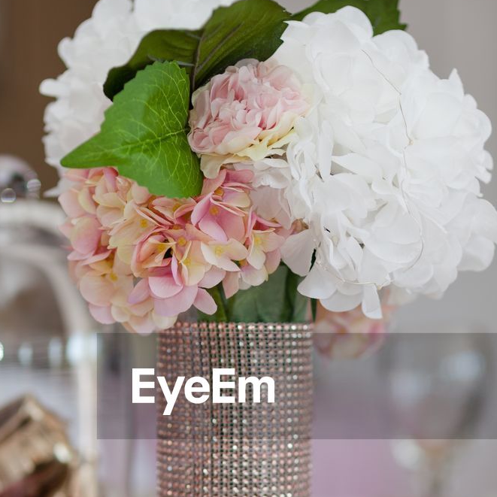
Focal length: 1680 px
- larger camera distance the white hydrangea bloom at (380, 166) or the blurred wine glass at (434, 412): the blurred wine glass
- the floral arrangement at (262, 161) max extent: 25.9 centimetres
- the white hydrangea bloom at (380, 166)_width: 16.8 centimetres
